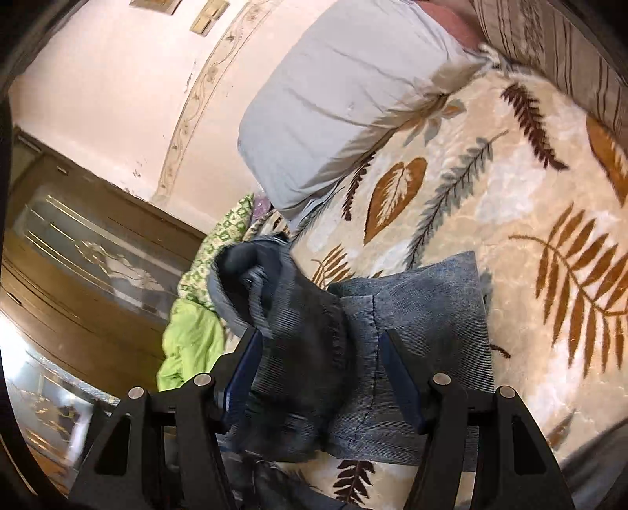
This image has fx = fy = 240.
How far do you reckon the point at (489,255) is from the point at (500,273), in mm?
26 mm

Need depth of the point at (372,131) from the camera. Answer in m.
Roughly 0.438 m.

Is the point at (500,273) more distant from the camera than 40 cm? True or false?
false

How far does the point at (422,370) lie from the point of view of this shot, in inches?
It's about 3.2 in away.

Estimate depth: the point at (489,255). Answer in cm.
Its depth is about 20.5 cm.

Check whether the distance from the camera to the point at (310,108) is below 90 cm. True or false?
true

